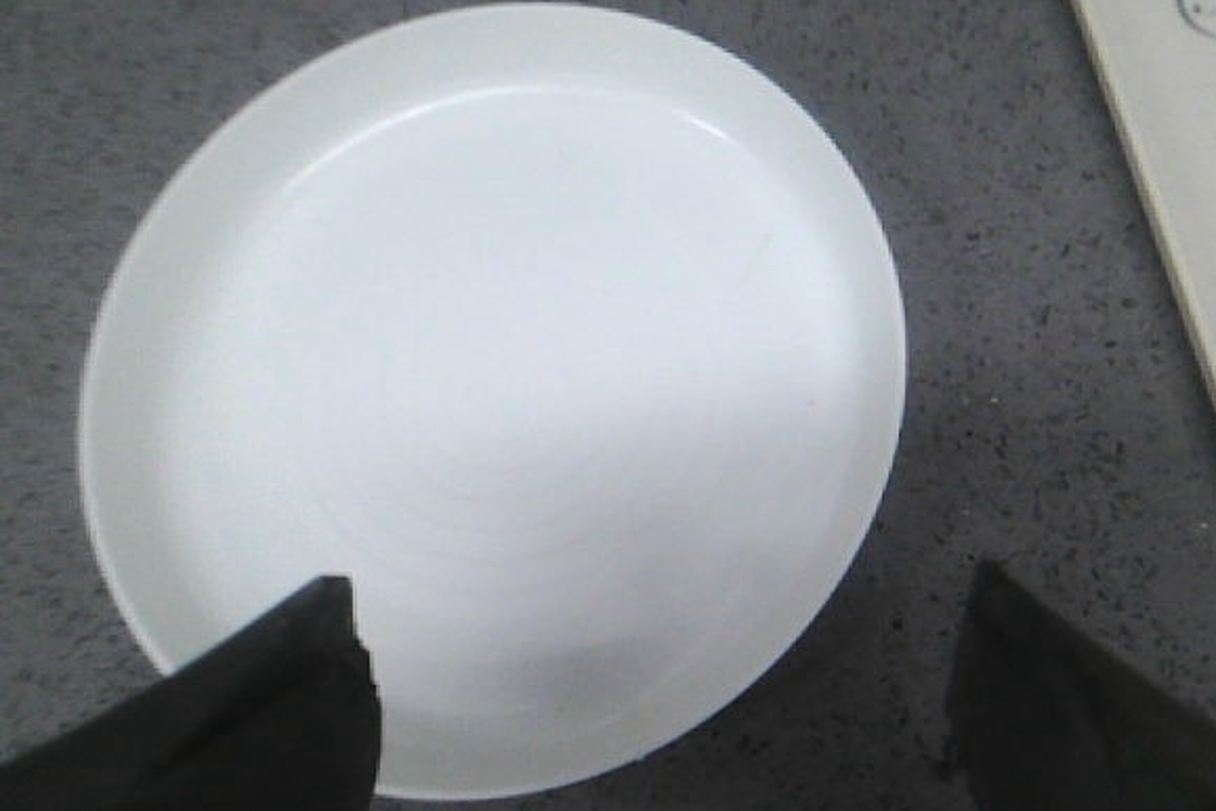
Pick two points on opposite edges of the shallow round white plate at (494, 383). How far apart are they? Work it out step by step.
Physical span ≈ 17.8 cm
Edge pixels: (156, 202), (839, 582)
Apparent span = sqrt((839 - 156)^2 + (582 - 202)^2) = 782 px
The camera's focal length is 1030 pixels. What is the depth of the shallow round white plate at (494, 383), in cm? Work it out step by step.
Depth = focal length * physical span / apparent span = 1030 * 17.8 / 782 = 23.4 cm
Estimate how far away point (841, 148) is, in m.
0.255
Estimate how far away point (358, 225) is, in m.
0.258
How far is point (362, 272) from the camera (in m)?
0.255
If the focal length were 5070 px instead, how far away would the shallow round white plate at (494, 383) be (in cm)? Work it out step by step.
Depth = focal length * physical span / apparent span = 5070 * 17.8 / 782 = 115.4 cm
